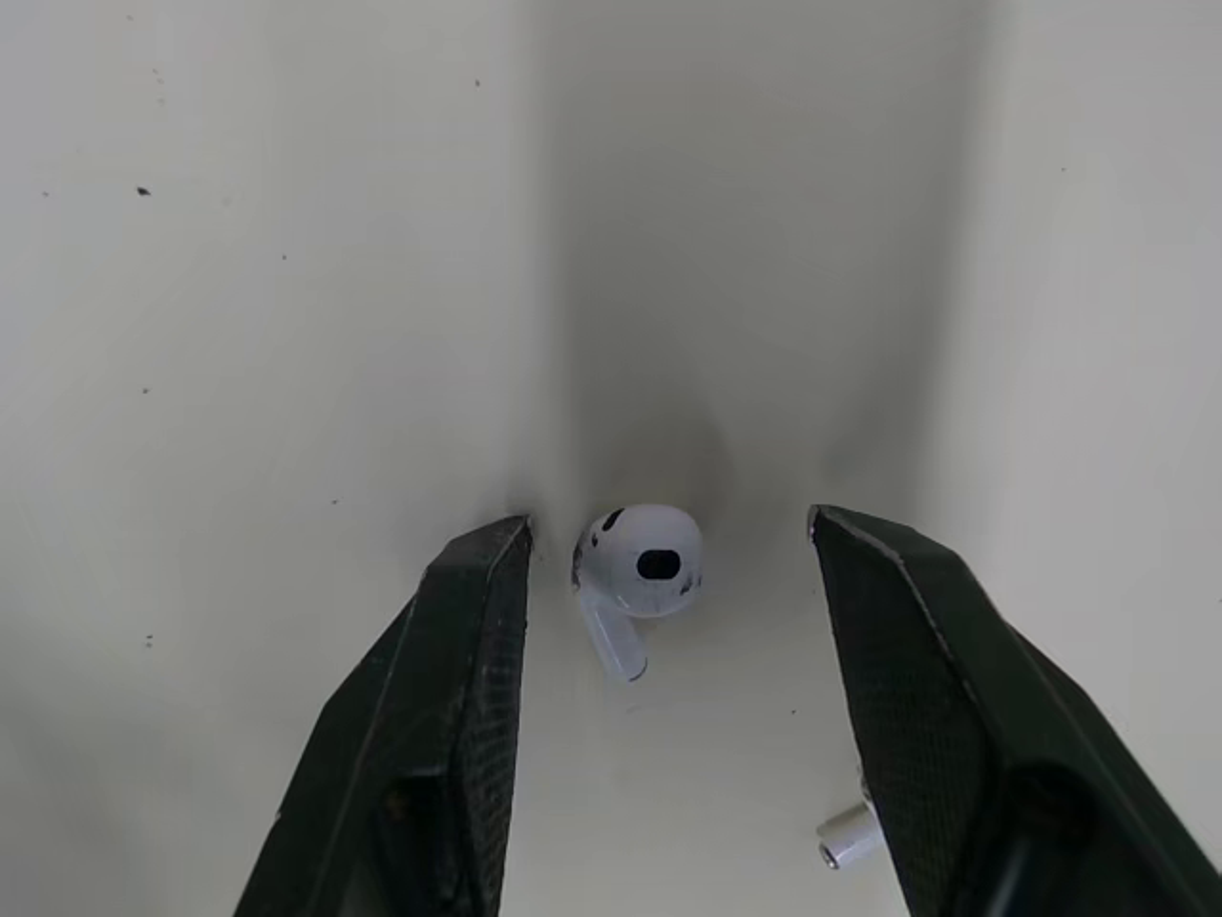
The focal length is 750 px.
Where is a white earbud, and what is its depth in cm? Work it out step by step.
Location: (638, 558)
Opposite edges: (577, 545), (675, 612)
Apparent span = sqrt((675 - 577)^2 + (612 - 545)^2) = 119 px
Actual span: about 1.6 cm
Depth = focal length * actual span / apparent span = 750 * 1.6 / 119 = 10.1 cm
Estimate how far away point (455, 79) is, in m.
0.08
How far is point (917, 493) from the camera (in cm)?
10.7
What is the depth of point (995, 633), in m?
0.07
